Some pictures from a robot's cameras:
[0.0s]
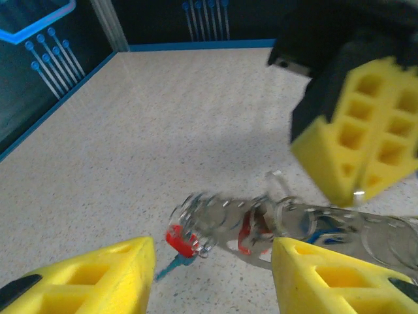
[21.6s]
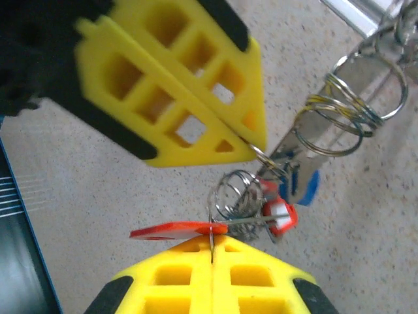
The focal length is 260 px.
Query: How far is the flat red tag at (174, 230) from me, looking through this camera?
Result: 0.082 m
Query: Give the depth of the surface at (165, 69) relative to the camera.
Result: 0.070 m
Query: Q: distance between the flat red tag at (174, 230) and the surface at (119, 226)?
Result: 0.356 m
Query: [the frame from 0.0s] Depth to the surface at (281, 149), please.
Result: 0.394 m
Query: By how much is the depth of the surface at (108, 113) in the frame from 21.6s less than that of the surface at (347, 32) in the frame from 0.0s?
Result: 0.055 m
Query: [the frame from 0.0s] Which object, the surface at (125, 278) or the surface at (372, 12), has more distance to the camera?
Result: the surface at (372, 12)
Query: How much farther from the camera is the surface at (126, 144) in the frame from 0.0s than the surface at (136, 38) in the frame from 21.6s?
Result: 0.405 m
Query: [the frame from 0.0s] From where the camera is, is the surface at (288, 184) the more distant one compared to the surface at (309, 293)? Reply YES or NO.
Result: YES
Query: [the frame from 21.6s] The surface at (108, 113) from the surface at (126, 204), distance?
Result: 0.344 m
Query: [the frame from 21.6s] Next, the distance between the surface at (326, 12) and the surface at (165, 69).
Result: 0.206 m
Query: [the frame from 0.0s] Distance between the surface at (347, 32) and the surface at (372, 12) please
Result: 0.013 m
